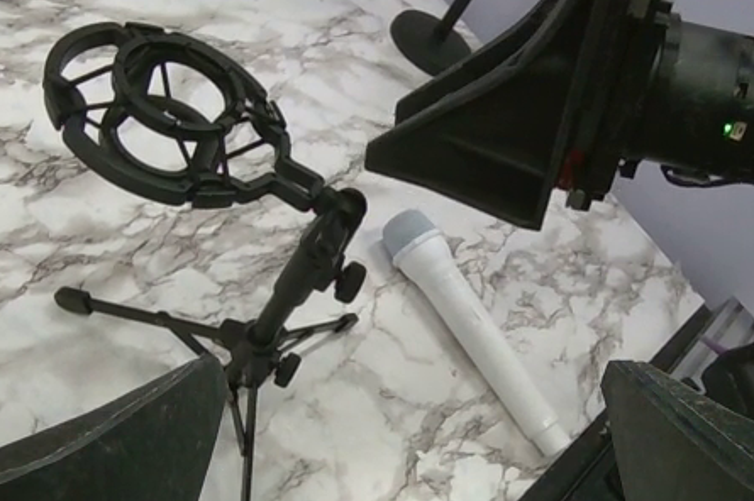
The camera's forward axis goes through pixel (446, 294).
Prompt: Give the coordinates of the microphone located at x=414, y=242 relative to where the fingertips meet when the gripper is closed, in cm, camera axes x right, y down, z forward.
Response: (-2.0, -6.0, 39.2)

